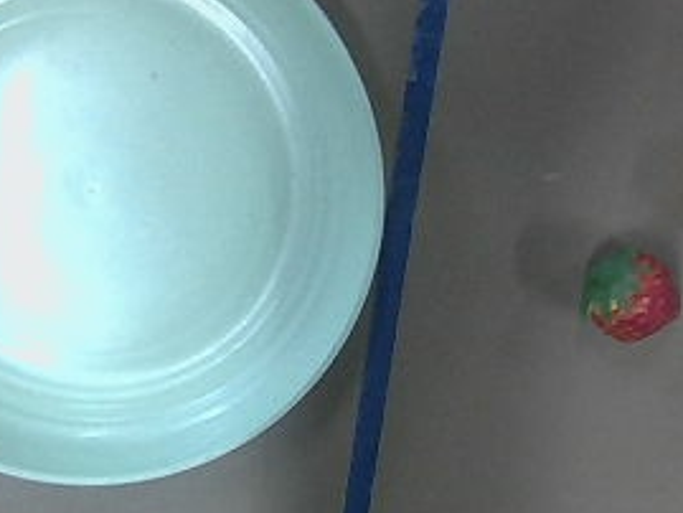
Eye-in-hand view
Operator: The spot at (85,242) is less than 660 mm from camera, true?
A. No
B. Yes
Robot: B
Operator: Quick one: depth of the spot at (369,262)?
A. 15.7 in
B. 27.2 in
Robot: A
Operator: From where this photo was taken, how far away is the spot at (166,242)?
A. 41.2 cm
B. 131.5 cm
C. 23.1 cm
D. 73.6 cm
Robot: A
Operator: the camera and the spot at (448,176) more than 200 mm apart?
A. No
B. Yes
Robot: B
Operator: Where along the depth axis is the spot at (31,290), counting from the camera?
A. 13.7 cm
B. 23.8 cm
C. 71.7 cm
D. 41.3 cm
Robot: D
